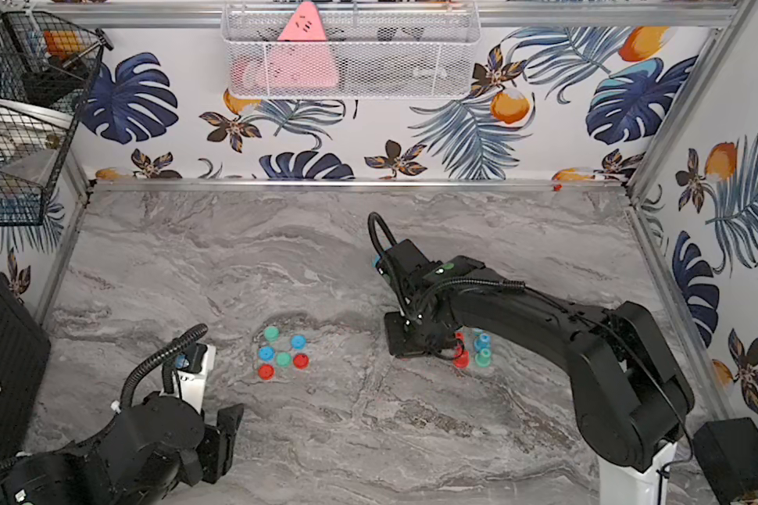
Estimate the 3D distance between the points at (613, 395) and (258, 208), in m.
0.82
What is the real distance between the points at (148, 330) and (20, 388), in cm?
21.4
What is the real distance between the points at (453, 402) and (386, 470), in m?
0.16
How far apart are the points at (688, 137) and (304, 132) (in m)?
0.75
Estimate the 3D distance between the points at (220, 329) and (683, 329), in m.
0.83
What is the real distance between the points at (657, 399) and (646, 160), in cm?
81.9
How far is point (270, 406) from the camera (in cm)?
93.5
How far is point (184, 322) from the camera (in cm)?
103.2
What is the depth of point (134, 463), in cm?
47.4
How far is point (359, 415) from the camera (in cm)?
92.5
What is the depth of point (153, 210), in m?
1.20
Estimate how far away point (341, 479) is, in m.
0.86
